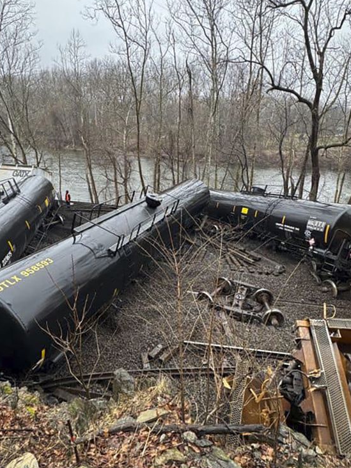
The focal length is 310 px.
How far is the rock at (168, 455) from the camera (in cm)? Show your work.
Edge pixels: (154, 461), (187, 458)
Real span ≈ 35.2 cm
Apparent span = √((187 − 154)² + (461 − 458)²) = 33 px
Depth = focal length × real span ÷ apparent span = 310 × 35.2 ÷ 33 = 330.7 cm
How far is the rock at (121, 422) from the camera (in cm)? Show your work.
Edge pixels: (111, 426), (135, 421)
Real span ≈ 32.1 cm
Apparent span = √((135 − 111)² + (426 − 421)²) = 25 px
Depth = focal length × real span ÷ apparent span = 310 × 32.1 ÷ 25 = 398.0 cm
